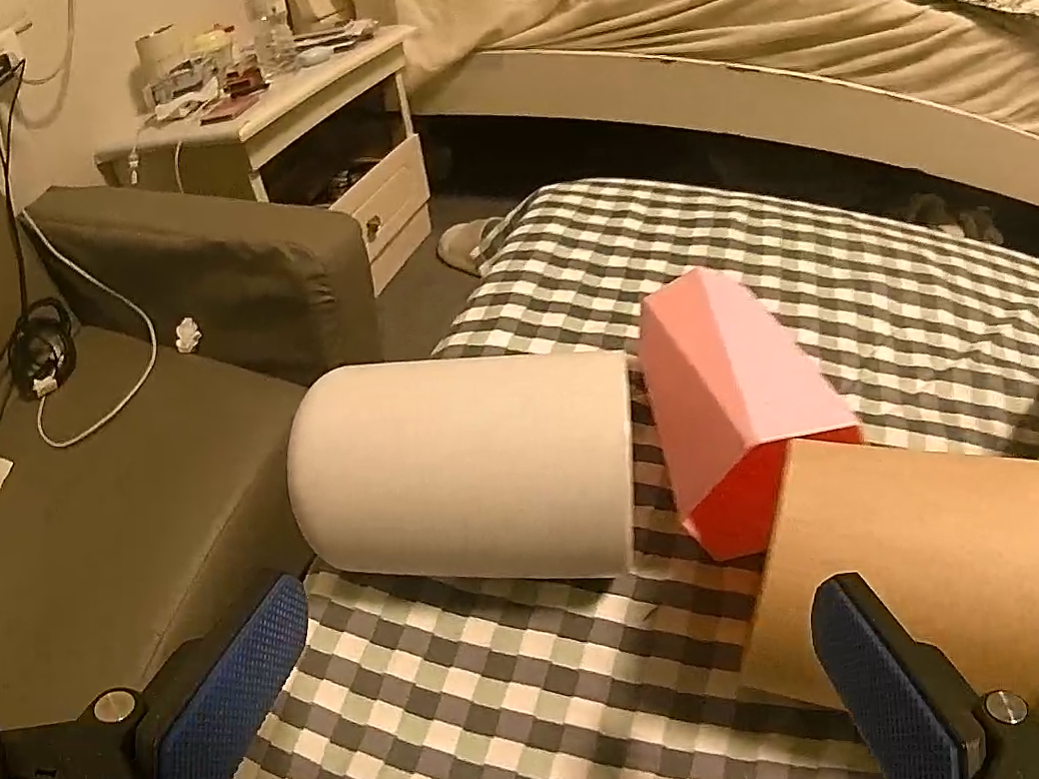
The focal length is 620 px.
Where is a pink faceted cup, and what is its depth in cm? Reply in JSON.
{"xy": [732, 408], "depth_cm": 17.6}
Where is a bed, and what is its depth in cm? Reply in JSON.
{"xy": [782, 7], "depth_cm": 84.2}
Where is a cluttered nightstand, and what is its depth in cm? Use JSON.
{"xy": [301, 117], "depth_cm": 79.7}
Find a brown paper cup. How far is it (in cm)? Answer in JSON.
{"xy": [932, 578], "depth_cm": 11.8}
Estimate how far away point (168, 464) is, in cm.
51.0
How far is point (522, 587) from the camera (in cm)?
20.3
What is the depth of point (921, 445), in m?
0.231
